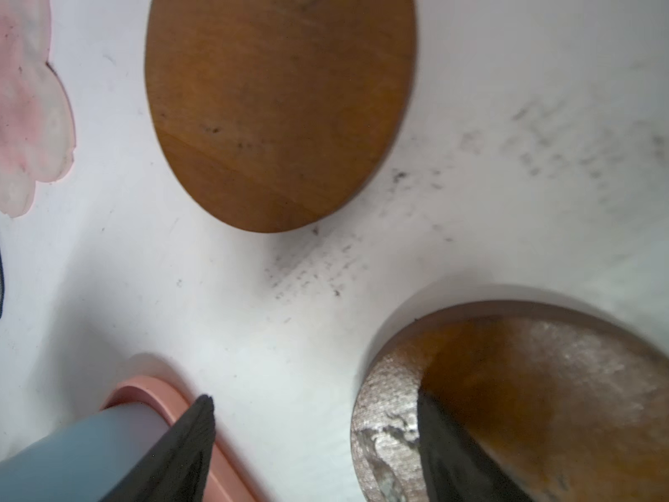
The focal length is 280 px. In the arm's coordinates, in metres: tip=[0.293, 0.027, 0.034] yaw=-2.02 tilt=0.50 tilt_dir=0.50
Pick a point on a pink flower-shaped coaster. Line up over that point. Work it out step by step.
Pink flower-shaped coaster: pixel (5, 101)
Where the gripper would land: (342, 365)
Offset right in the image ≈ -0.225 m
Offset up in the image ≈ 0.120 m
Image right, in the arm's axes = (cos(yaw), sin(yaw)) = (cos(-2.02), sin(-2.02)) = (-0.434, -0.901)
Image up, in the arm's axes = (-sin(yaw), cos(yaw)) = (0.901, -0.434)
Move = offset right * image right + offset up * image up = -0.225 * (-0.434, -0.901) + 0.120 * (0.901, -0.434) = (0.206, 0.151) m
Target = tip + move = (0.293, 0.027) + (0.206, 0.151) = (0.499, 0.178) m
Length of the move = sqrt(0.206^2 + 0.151^2) = 0.255 m
Lined up already (within 0.02 m)? 0.255 >= 0.02, so no
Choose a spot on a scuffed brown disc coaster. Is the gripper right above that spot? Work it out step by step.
Scuffed brown disc coaster: pixel (582, 410)
Where the gripper would land: (342, 365)
Offset right in the image ≈ 0.074 m
Offset up in the image ≈ 0.011 m (as if seen from straight overhead; perspective puts the point's pixel below the landing spot)
Image right, in the arm's axes = (cos(yaw), sin(yaw)) = (cos(-2.02), sin(-2.02)) = (-0.434, -0.901)
Image up, in the arm's axes = (-sin(yaw), cos(yaw)) = (0.901, -0.434)
Move = offset right * image right + offset up * image up = 0.074 * (-0.434, -0.901) + 0.011 * (0.901, -0.434) = (-0.022, -0.071) m
Target = tip + move = (0.293, 0.027) + (-0.022, -0.071) = (0.271, -0.044) m
Length of the move = sqrt((-0.022)^2 + (-0.071)^2) = 0.074 m
Lined up (within 0.02 m)? 0.074 >= 0.02, so no
